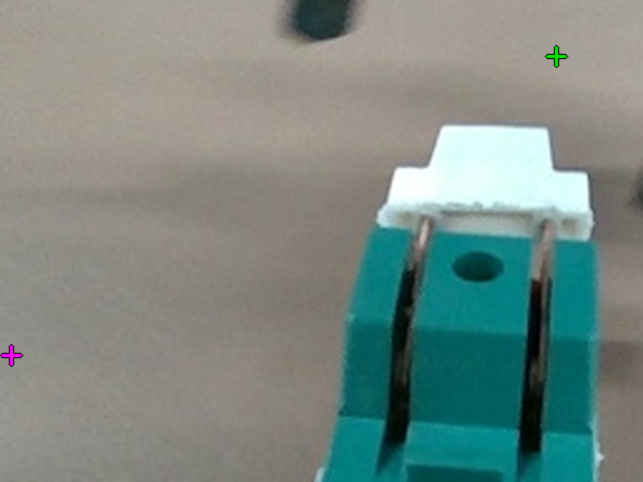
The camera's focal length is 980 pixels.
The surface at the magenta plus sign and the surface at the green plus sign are 8.2 inches apart.
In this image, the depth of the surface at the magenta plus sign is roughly 9.0 inches.
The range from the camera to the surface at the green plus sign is 13.5 inches.
